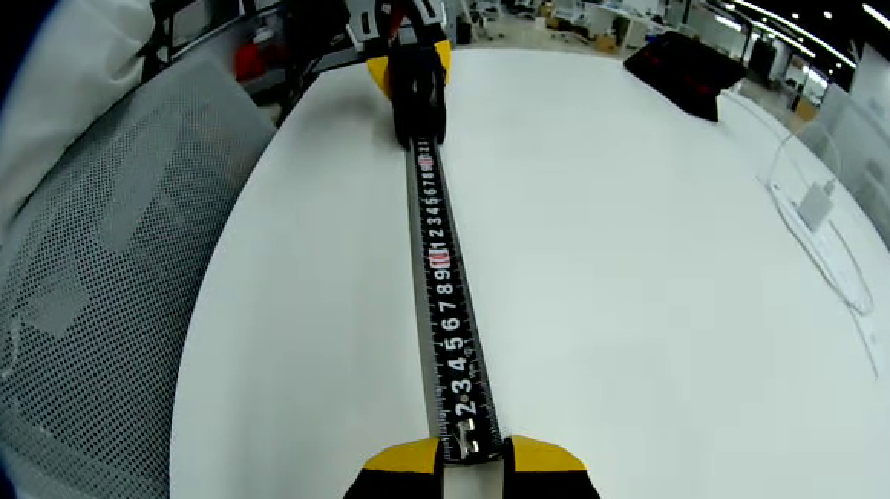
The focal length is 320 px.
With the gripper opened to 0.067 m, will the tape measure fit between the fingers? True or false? true
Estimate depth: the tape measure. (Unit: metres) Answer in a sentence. By my estimate, the tape measure is 0.131 m from the camera.
